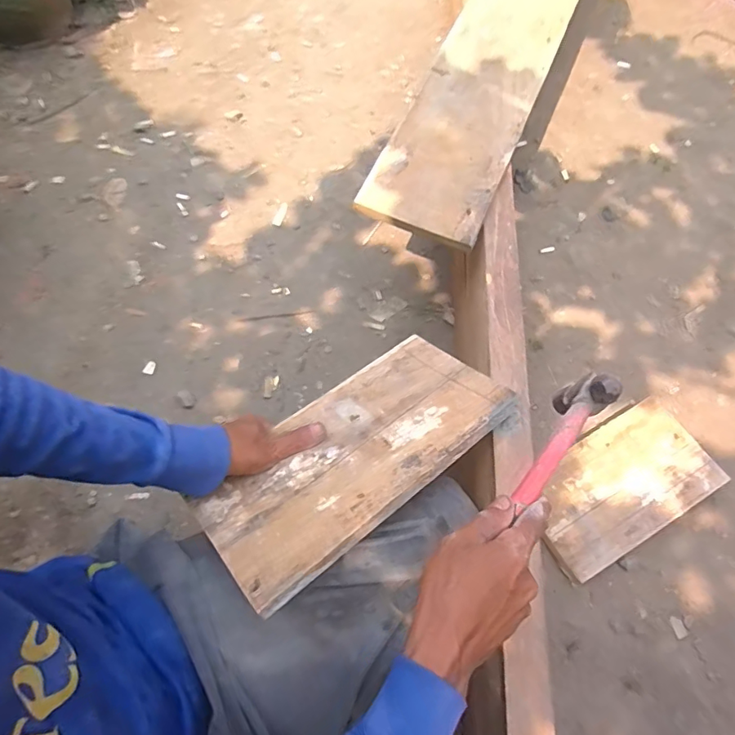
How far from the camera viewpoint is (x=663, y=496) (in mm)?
765

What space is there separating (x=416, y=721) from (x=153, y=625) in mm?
272

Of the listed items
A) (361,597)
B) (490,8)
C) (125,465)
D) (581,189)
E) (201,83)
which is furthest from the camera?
(201,83)

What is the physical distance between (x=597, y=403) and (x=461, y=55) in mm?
604

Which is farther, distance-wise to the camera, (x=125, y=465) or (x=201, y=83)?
(x=201, y=83)

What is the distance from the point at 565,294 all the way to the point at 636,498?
37.5cm

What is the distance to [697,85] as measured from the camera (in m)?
1.090

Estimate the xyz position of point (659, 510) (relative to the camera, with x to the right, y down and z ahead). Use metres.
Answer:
(0.447, 0.219, 0.757)

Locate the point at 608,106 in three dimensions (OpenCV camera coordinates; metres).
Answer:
(0.526, -0.569, 1.080)

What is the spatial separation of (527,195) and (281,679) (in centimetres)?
92.1

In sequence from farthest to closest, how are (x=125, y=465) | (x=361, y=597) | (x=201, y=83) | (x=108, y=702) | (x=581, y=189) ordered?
(x=201, y=83)
(x=581, y=189)
(x=361, y=597)
(x=125, y=465)
(x=108, y=702)

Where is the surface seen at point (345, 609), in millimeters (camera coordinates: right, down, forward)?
(-23, 248, 507)

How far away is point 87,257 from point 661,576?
1.154 m

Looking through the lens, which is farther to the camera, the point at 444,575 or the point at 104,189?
the point at 104,189

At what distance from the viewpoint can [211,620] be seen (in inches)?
18.94

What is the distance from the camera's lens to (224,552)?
1.523 feet

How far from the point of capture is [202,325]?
36.74 inches

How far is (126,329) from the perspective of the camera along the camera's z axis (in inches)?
36.68

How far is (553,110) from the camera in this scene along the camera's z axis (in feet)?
3.577

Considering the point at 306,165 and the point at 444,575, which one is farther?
the point at 306,165

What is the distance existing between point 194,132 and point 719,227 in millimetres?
1105

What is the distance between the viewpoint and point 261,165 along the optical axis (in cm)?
106.9

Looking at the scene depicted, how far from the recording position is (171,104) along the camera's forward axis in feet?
3.666
